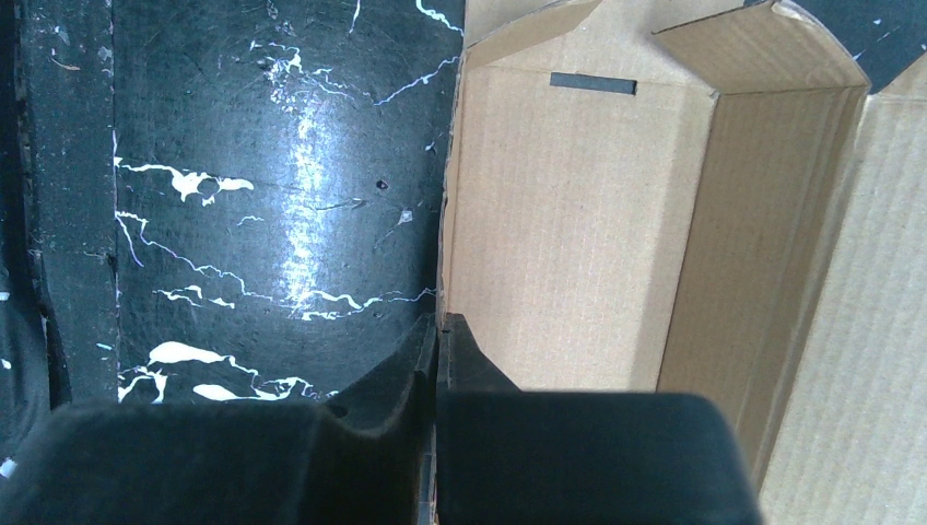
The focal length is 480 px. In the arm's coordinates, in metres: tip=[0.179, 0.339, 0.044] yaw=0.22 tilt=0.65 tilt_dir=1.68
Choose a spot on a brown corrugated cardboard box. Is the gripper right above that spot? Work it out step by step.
Brown corrugated cardboard box: at (645, 210)
Going straight down, the gripper lands at: (436, 302)
Error right in the picture ≈ 0.076 m
Error up in the picture ≈ 0.031 m
Picture right, in the arm's axes = (cos(yaw), sin(yaw)) = (cos(0.22), sin(0.22)) = (0.976, 0.218)
Picture up, in the arm's axes = (-sin(yaw), cos(yaw)) = (-0.218, 0.976)
Move = error right × picture right + error up × picture up = 0.076 × (0.976, 0.218) + 0.031 × (-0.218, 0.976) = (0.067, 0.047) m
Goal = tip + move = (0.179, 0.339) + (0.067, 0.047) = (0.246, 0.386) m
Distance to move = √(0.067² + 0.047²) = 0.082 m
Lined up (within 0.02 m)? 0.082 ≥ 0.02, so no
